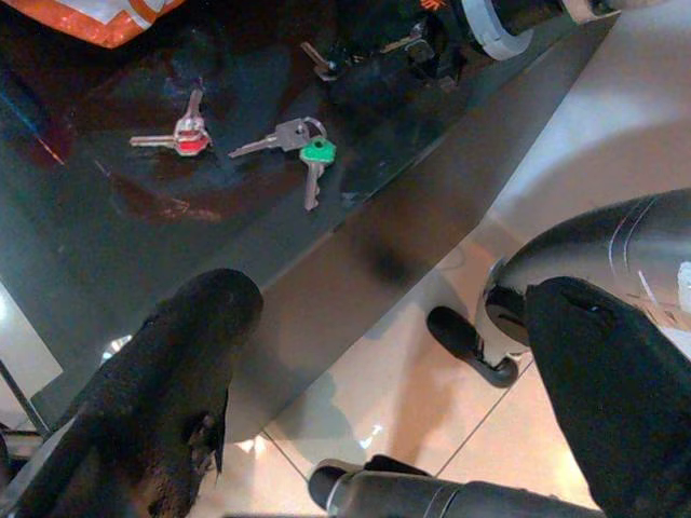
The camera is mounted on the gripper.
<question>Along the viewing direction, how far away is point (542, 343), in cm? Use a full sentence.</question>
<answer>The distance from the camera to point (542, 343) is 9.4 cm.</answer>
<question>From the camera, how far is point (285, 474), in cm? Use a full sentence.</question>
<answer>The z-distance from the camera to point (285, 474) is 65.9 cm.</answer>
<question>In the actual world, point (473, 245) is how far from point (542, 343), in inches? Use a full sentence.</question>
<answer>The straight-line distance between point (473, 245) and point (542, 343) is 28.5 in.</answer>
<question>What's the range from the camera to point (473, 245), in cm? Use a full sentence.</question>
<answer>Point (473, 245) is at a depth of 79.4 cm.</answer>
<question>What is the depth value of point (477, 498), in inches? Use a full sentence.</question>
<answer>Point (477, 498) is at a depth of 11.1 in.</answer>
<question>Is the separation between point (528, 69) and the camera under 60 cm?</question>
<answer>yes</answer>
